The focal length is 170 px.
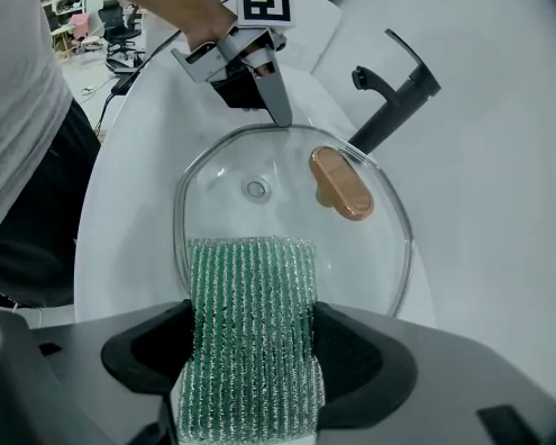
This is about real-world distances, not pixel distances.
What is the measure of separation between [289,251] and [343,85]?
0.496 meters

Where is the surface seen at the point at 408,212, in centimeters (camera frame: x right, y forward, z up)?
(24.3, 28.3, 1.6)

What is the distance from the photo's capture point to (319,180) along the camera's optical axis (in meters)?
0.141

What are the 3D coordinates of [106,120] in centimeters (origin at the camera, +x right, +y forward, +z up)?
(-134.2, 80.9, 82.9)

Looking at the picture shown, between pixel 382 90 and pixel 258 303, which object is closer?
pixel 258 303

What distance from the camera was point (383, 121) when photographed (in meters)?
0.211

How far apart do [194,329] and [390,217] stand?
287 mm

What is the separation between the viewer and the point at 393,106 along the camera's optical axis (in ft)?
0.614

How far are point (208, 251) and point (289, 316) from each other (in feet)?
0.186

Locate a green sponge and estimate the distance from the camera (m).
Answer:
(251,301), 0.083 m

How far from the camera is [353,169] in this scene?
0.144 meters

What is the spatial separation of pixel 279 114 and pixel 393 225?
0.756ft

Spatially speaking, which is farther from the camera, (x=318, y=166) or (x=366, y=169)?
(x=366, y=169)

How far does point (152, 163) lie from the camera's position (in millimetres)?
134

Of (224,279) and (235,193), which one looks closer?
(224,279)

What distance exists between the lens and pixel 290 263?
0.099 meters

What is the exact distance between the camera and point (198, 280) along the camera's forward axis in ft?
0.269

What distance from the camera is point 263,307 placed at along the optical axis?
8.2cm
